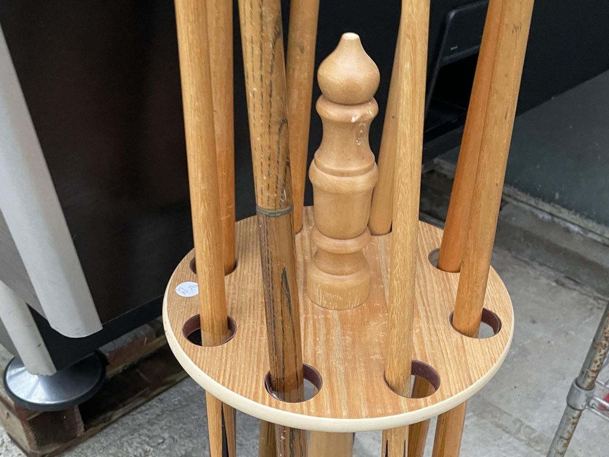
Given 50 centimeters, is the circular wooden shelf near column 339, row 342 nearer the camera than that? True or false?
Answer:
false
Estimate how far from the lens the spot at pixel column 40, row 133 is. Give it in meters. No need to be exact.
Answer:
0.90
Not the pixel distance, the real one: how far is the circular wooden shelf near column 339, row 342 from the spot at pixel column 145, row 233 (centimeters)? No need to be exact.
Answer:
31
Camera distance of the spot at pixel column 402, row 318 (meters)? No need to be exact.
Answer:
0.85
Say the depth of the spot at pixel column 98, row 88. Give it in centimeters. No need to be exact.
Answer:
92
